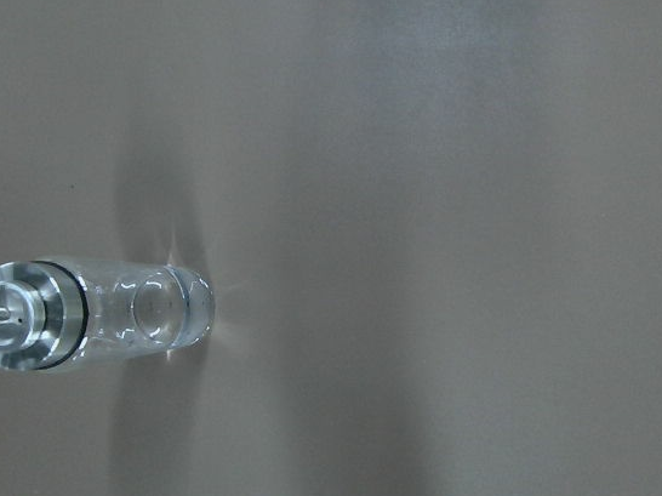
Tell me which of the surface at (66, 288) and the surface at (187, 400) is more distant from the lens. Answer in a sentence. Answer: Checking the surface at (66, 288) against the surface at (187, 400), the farther from the camera turns out to be the surface at (187, 400).
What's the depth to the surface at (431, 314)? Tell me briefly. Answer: The surface at (431, 314) sits 389 millimeters from the camera.
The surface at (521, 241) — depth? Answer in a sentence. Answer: Measured from the camera, the surface at (521, 241) is 382 millimeters away.
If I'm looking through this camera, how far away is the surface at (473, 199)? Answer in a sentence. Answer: From the viewpoint of this photo, the surface at (473, 199) is 389 millimeters away.
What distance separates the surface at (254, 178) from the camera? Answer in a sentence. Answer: From where the picture was taken, the surface at (254, 178) is about 417 millimeters away.
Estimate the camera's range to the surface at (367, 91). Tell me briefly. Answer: The camera depth at the surface at (367, 91) is 407 millimeters.
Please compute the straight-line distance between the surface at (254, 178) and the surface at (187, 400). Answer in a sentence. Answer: The segment joining the surface at (254, 178) and the surface at (187, 400) has a length of 172 millimeters.
